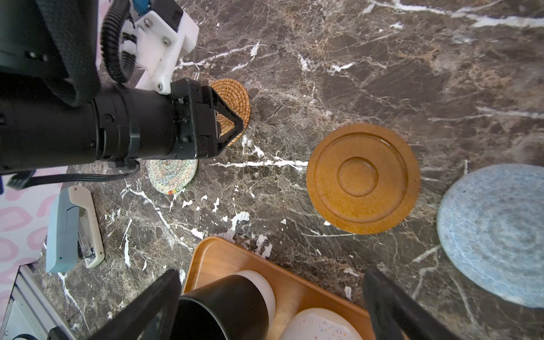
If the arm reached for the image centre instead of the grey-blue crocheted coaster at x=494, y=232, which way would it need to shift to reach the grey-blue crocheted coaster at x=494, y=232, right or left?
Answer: Right
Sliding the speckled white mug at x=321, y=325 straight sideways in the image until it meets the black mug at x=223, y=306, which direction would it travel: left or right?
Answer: Left
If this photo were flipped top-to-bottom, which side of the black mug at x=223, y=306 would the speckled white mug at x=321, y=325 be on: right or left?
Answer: Right
